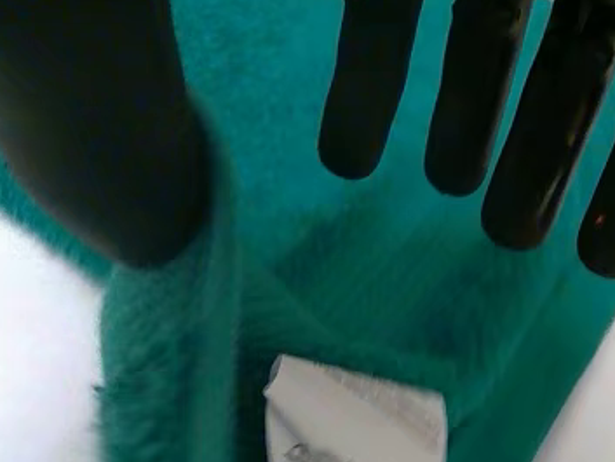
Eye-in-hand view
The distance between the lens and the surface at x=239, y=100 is 11.0 in.
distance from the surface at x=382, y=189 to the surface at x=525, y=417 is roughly 3.9 in
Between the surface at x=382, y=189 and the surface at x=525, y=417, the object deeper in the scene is the surface at x=382, y=189.
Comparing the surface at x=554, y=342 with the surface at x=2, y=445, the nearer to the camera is the surface at x=2, y=445.
